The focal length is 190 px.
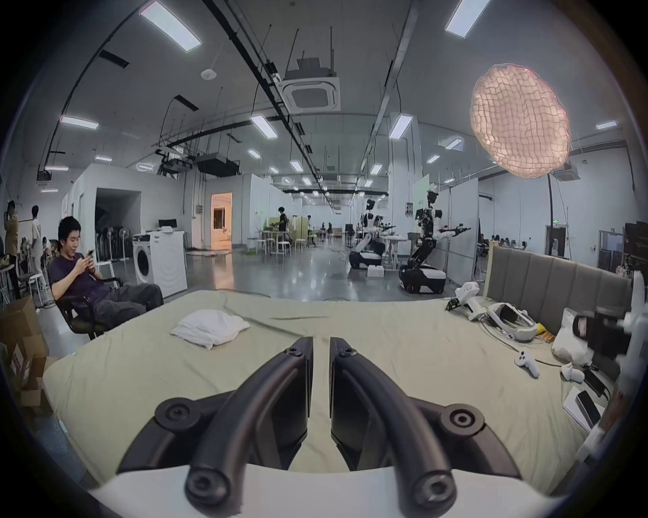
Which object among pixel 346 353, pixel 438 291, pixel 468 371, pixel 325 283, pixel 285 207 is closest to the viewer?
pixel 346 353

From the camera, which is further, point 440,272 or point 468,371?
point 440,272

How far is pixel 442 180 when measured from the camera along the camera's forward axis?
605.7cm

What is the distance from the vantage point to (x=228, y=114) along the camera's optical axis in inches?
151.01

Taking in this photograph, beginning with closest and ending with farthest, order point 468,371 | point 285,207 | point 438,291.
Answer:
point 468,371 → point 438,291 → point 285,207

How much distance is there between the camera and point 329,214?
22.740ft

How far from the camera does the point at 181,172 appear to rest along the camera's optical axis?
551.8 cm

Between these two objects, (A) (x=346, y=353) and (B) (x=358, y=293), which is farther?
(B) (x=358, y=293)

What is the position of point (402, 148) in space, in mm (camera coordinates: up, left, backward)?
(3674, -2557, -5275)

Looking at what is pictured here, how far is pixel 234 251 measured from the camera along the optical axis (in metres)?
5.958

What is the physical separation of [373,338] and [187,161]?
7905 millimetres

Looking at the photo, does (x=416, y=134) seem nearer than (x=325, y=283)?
No

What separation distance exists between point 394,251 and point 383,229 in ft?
1.956

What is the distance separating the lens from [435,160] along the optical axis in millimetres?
5786

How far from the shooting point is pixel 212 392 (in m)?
0.342

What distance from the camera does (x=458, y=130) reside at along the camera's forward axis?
15.077ft

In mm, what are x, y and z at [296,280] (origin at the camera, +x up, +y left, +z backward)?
(-340, 470, -3176)

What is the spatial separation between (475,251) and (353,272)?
2287 millimetres

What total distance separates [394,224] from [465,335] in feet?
17.670

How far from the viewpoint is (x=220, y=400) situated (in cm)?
5.3

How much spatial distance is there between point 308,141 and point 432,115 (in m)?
4.586

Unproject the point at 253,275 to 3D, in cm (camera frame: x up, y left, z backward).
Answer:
(-29.2, 130.2, -337.0)

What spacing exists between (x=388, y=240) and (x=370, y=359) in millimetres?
3607
